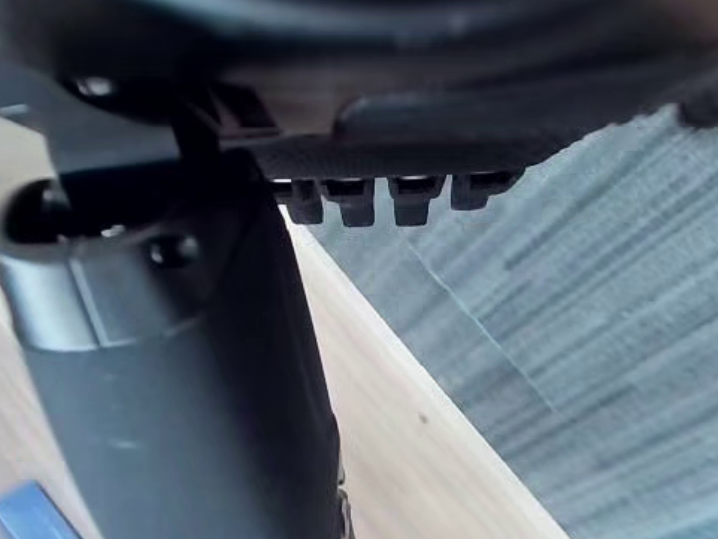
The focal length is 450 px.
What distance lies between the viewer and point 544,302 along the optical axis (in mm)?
584

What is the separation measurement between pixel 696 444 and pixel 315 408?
0.66 metres

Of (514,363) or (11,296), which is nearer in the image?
(11,296)

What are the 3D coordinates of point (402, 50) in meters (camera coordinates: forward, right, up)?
(0.046, 0.004, 0.022)

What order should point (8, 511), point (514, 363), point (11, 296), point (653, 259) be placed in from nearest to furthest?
point (11, 296) → point (8, 511) → point (653, 259) → point (514, 363)

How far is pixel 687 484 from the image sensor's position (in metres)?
0.55

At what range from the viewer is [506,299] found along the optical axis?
0.60 metres

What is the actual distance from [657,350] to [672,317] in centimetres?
4.4

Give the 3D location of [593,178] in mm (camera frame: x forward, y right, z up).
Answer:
(535, 275, 106)

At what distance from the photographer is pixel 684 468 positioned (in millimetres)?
545

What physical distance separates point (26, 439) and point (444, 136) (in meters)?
0.46

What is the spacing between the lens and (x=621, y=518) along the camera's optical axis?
0.59 metres

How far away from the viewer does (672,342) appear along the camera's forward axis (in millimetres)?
528

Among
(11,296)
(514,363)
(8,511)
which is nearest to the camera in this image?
(11,296)

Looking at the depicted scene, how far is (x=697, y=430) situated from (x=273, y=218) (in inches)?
26.07

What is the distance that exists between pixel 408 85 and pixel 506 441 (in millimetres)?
683

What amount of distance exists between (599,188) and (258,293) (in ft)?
1.87

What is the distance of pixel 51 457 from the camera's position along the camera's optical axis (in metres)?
0.37

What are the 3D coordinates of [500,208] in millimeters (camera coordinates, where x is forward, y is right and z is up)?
(588, 184, 78)

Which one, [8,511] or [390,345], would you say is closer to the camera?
[8,511]

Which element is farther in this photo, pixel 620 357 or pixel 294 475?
pixel 620 357

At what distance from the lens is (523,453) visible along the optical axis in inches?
24.98

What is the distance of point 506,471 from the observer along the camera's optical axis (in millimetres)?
646
